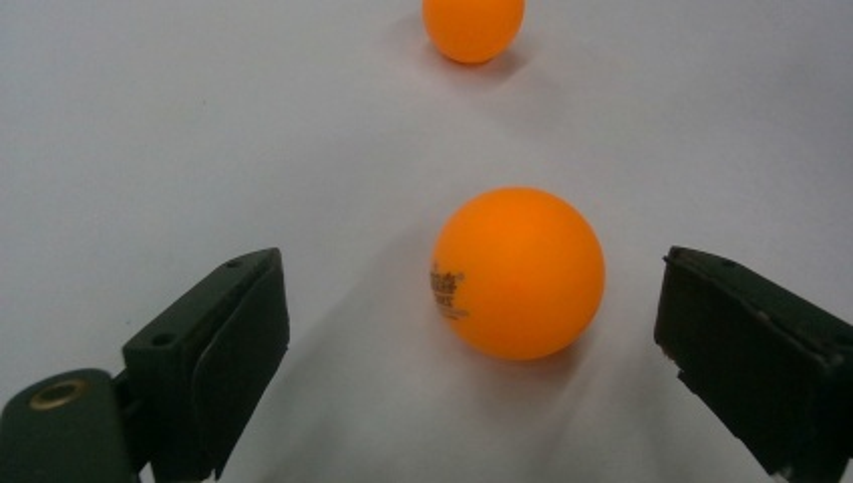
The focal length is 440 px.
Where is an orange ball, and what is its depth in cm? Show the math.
Location: (516, 274)
Opposite edges: (457, 212), (578, 333)
Span in the image = √((578 - 457)² + (333 - 212)²) = 171 px
Real span ≈ 3.7 cm
Distance = focal length × real span / span in the image = 440 × 3.7 / 171 = 9.5 cm
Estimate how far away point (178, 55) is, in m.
0.176
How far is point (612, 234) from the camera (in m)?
0.138
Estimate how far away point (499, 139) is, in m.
0.159
